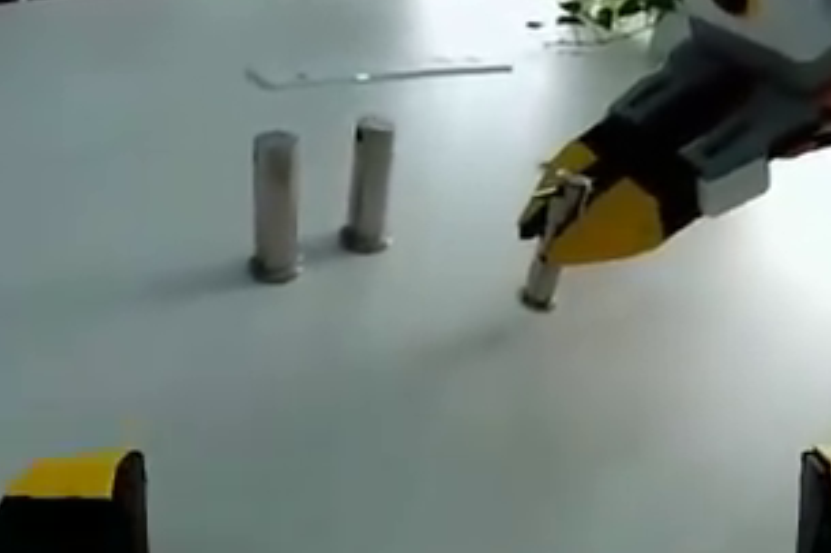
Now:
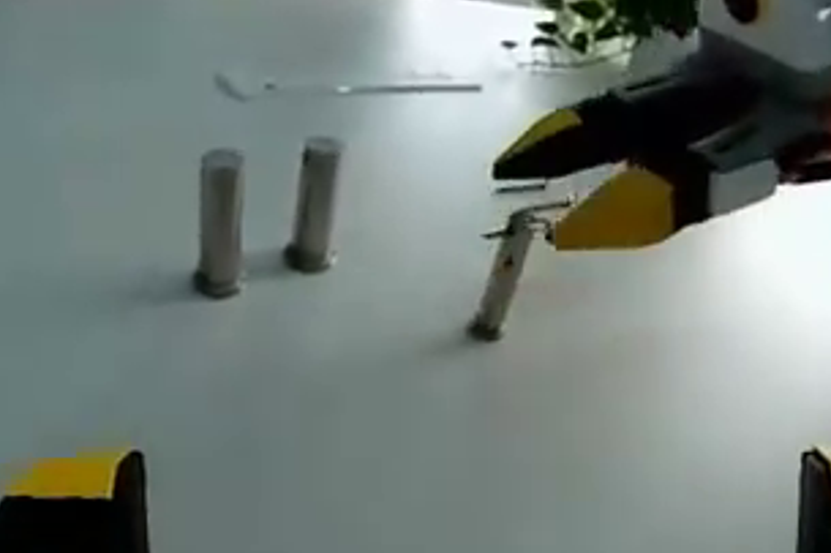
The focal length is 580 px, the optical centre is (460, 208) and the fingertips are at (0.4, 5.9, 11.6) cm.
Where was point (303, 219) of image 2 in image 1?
[358, 200]
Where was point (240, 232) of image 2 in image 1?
[296, 215]
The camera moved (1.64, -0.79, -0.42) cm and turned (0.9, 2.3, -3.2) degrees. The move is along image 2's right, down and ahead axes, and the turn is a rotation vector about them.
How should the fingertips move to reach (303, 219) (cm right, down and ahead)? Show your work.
Match in image 1: (358, 200)
Lens distortion: too large to triangulate
Depth by eye ≈ 27.5 cm
Right of the camera ≈ -7.6 cm
Down from the camera ≈ 0.5 cm
Offset = (right, down, depth) - fingertips = (-7.6, 0.5, 27.5) - (0.4, 5.9, 11.6) = (-8.0, -5.4, 15.9) cm
Is that point where the fingertips would close? no
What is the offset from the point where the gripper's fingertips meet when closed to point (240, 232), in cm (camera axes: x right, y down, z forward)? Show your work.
Match in image 1: (296, 215)
Lens distortion: too large to triangulate
Depth by eye ≈ 24.6 cm
Right of the camera ≈ -9.9 cm
Down from the camera ≈ 1.1 cm
Offset = (right, down, depth) - fingertips = (-9.9, 1.1, 24.6) - (0.4, 5.9, 11.6) = (-10.3, -4.8, 13.0) cm
Is that point where the fingertips would close? no
